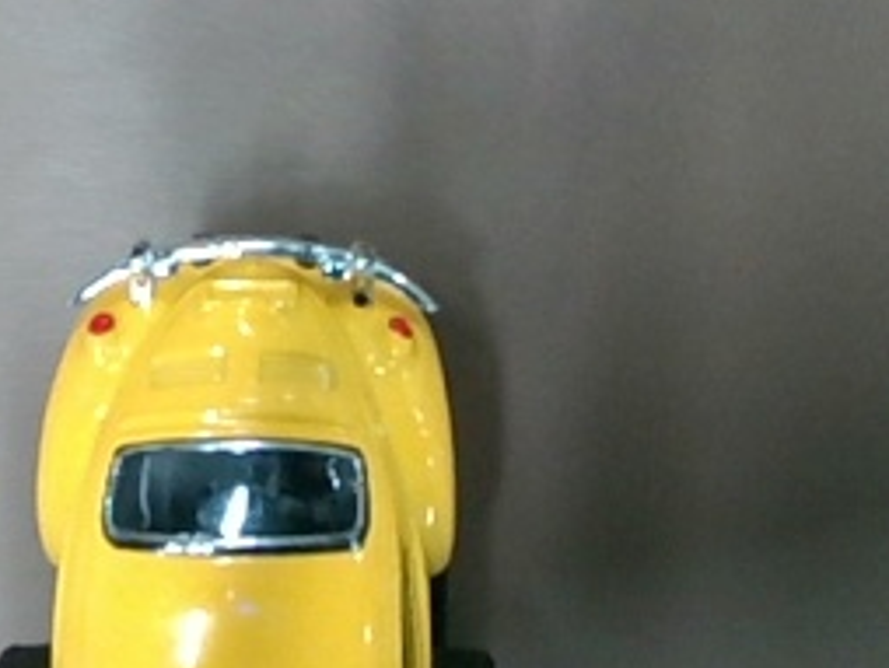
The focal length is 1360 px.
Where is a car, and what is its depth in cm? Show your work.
Position in the image: (243, 442)
Opposite edges: (54, 636), (432, 636)
Apparent size = 432 - 54 = 378 px
True size: about 3.9 cm
Depth = focal length * true size / apparent size = 1360 * 3.9 / 378 = 14.0 cm
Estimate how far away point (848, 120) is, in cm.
18.8
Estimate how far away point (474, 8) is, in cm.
18.9
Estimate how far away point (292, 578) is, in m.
0.132
